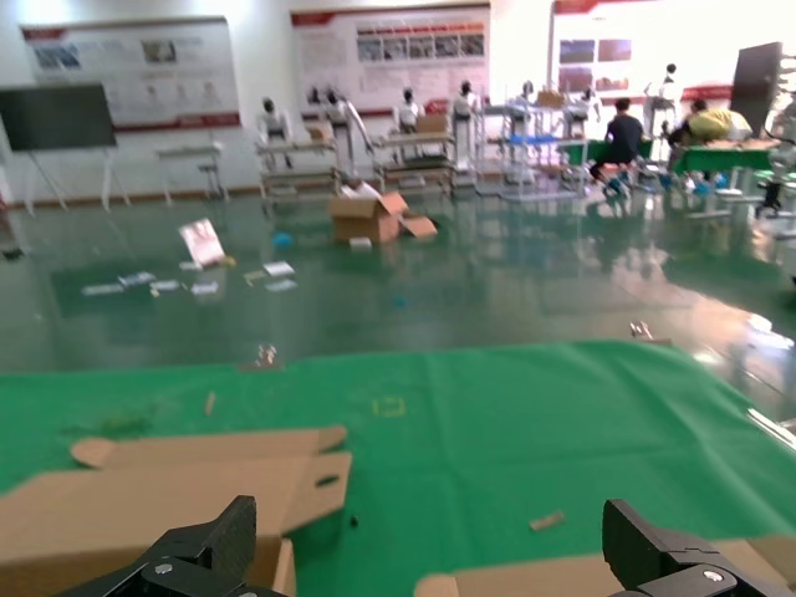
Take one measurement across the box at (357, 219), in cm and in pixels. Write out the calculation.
True span ≈ 59.2 cm
Edges: (333, 221), (399, 216)
Span in pixels = sqrt((399 - 333)^2 + (221 - 216)^2) = 66 px
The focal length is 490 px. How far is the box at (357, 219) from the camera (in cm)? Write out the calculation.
Distance from the camera = focal length * true span / span in pixels = 490 * 59.2 / 66 = 439.5 cm
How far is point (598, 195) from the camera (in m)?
6.359
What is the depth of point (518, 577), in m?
0.375
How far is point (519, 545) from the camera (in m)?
0.406
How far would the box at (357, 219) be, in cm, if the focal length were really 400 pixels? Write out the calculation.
Distance from the camera = focal length * true span / span in pixels = 400 * 59.2 / 66 = 358.8 cm
